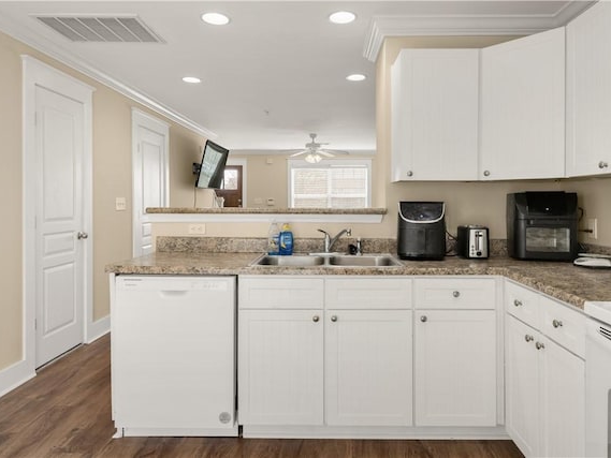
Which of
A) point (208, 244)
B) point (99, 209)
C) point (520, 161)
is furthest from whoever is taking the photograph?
point (99, 209)

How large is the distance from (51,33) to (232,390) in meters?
2.63

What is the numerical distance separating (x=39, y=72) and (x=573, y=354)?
3525mm

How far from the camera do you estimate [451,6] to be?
243 centimetres

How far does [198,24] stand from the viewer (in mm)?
2679

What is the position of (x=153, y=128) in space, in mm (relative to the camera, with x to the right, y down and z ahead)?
(-1766, -1168, 4915)

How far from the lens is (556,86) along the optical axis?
219 cm

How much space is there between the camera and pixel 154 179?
4.98 metres

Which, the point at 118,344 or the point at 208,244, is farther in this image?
the point at 208,244

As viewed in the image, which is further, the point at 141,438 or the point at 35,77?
the point at 35,77

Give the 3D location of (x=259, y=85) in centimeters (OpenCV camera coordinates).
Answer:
(-44, -136, 401)

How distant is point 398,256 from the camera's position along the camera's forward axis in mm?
2513

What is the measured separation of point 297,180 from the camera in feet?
28.0

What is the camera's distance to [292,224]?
9.18 ft

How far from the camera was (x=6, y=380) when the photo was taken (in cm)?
269

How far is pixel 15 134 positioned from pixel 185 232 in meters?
1.27

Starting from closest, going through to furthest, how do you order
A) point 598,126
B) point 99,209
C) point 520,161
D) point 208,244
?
point 598,126, point 520,161, point 208,244, point 99,209

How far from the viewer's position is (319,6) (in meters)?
2.45

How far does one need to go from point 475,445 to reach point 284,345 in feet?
3.51

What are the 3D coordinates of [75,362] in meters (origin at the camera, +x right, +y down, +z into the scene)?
(-1.74, 1.01, 3.21)

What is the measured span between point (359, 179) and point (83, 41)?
6.19m

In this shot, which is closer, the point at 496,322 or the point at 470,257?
the point at 496,322

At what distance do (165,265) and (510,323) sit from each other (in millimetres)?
1688
